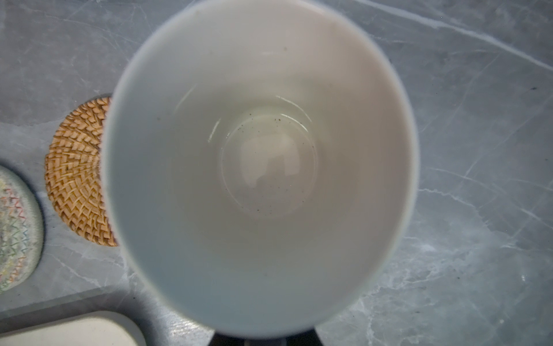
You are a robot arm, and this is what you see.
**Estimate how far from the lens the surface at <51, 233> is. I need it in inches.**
6.3 inches.

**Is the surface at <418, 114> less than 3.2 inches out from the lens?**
No.

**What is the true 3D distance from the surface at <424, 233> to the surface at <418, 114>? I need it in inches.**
3.4 inches.

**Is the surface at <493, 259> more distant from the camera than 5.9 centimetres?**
Yes.

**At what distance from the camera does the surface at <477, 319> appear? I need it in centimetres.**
14.8 centimetres.

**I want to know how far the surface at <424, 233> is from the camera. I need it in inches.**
5.8 inches.

